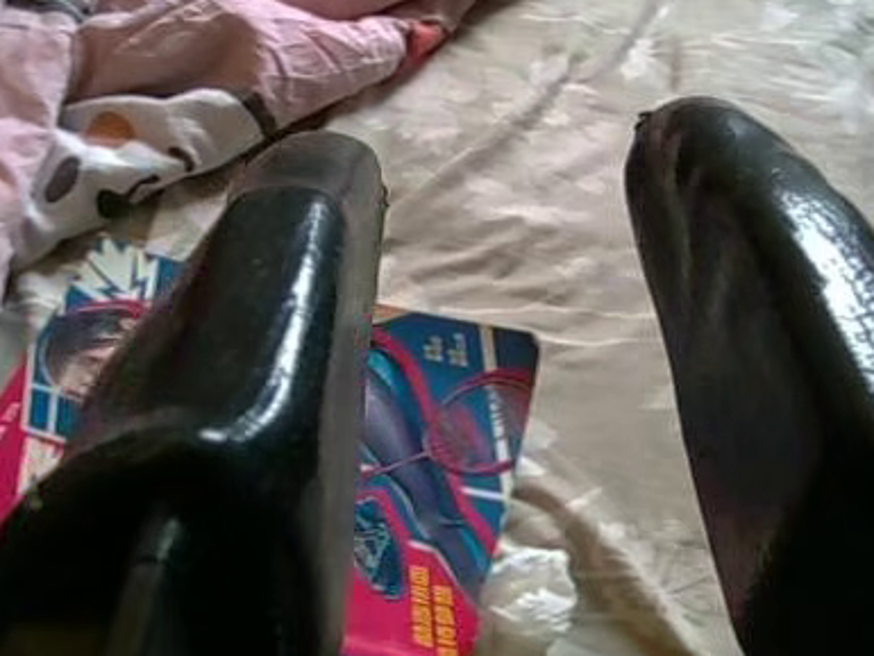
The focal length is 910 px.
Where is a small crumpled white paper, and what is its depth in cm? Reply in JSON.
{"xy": [523, 600], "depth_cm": 31.0}
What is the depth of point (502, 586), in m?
0.314
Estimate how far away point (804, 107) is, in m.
0.551
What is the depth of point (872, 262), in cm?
6.6
